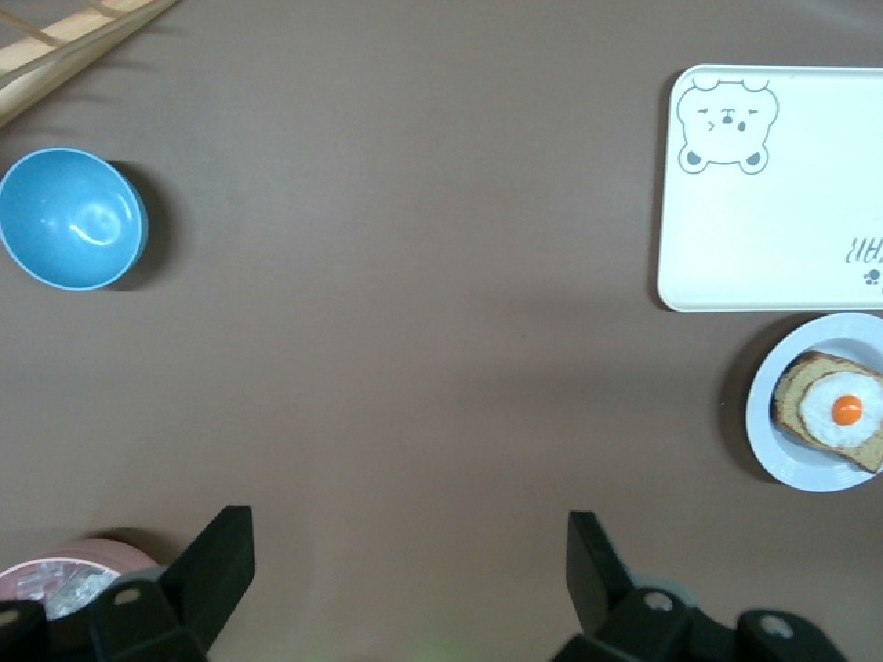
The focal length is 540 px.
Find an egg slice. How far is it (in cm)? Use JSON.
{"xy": [842, 407], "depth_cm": 61.5}
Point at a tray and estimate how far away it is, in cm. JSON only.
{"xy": [774, 192], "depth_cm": 60.4}
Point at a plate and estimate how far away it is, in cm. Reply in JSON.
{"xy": [847, 334], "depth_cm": 61.2}
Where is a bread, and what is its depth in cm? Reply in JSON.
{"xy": [810, 366], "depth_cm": 62.1}
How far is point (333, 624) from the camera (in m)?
0.667
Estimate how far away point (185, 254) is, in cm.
57.4
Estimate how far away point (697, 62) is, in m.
0.574
